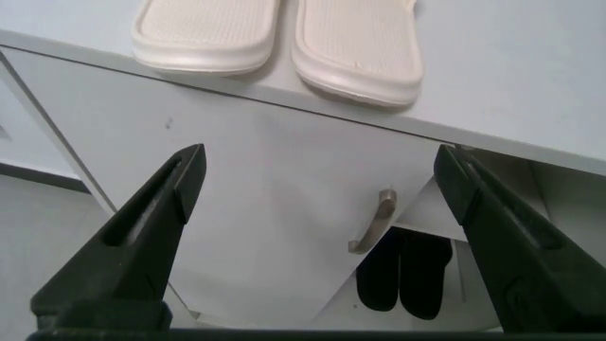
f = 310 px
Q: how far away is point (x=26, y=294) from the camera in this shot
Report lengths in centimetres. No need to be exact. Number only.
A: 67
